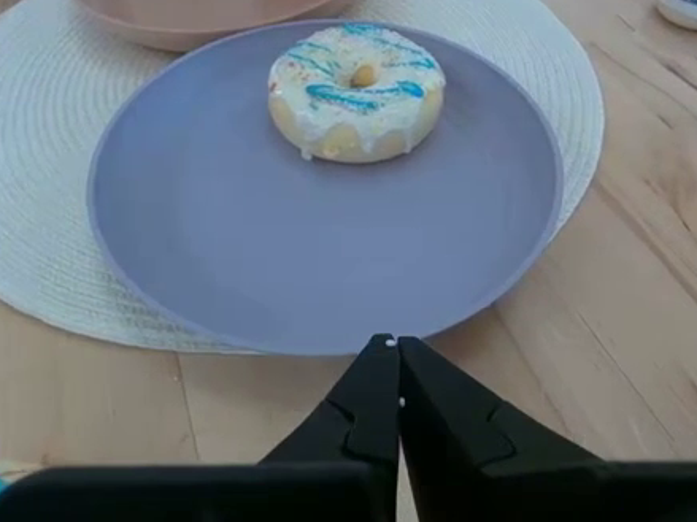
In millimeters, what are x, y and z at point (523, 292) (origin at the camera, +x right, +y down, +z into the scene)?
(70, 13, 206)

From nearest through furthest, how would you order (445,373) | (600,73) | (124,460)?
(445,373) < (124,460) < (600,73)

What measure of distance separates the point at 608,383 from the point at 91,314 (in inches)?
7.64

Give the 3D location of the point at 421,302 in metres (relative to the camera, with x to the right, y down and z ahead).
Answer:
(0.027, 0.016, 0.194)

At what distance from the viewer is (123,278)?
179 millimetres

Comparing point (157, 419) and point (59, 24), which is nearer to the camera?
point (157, 419)

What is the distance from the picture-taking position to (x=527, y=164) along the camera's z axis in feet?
0.742

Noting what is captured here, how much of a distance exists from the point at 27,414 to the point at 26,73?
0.211m

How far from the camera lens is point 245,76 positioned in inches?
10.41

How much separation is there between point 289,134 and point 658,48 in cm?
23.3

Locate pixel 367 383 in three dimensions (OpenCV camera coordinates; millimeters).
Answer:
(3, 19, 81)

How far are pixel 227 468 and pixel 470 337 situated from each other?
16.8cm

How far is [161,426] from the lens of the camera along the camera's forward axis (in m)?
0.174

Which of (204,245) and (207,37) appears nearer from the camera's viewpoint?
(204,245)

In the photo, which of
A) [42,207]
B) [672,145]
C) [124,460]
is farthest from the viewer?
[672,145]

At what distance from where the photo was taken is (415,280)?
0.659 feet

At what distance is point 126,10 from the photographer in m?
0.319

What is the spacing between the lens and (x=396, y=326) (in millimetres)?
188

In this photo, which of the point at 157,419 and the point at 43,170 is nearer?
the point at 157,419

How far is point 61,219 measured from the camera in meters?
0.227

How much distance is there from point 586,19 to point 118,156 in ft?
0.950

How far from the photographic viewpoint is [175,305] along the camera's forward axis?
18.0 centimetres

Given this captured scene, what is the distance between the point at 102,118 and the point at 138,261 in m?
0.119
